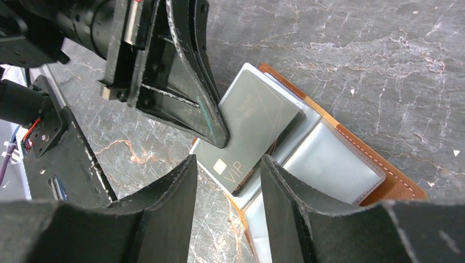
Centering the tool tip on the dark grey credit card near x=259, y=112 calls for a sideways translation of 0.8 inches to the right.
The gap from the gripper tips to the brown leather near x=397, y=187 is around 4.0 inches.
Along the gripper's pointing direction, the dark grey credit card near x=259, y=112 lies ahead of the fingertips by 1.5 inches.
